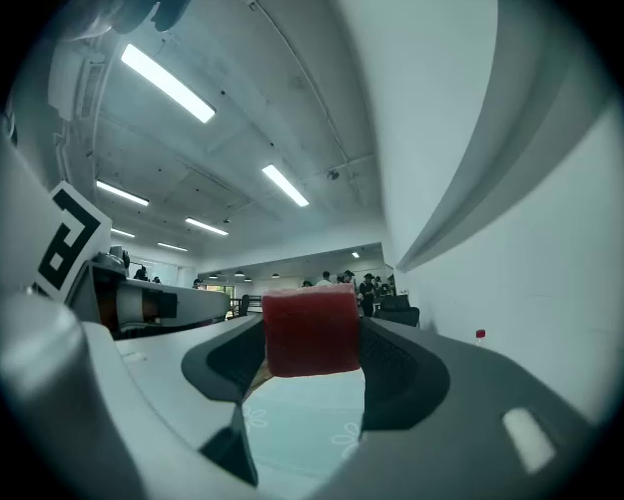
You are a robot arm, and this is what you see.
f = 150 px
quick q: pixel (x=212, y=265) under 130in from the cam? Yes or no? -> no
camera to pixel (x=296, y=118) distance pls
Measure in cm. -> 162.7cm
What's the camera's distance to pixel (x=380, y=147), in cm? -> 144.0cm
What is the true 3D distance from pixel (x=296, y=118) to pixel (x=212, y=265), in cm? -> 669.3cm
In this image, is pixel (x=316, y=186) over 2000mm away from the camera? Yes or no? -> yes
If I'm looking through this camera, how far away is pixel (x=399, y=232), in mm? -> 1718mm
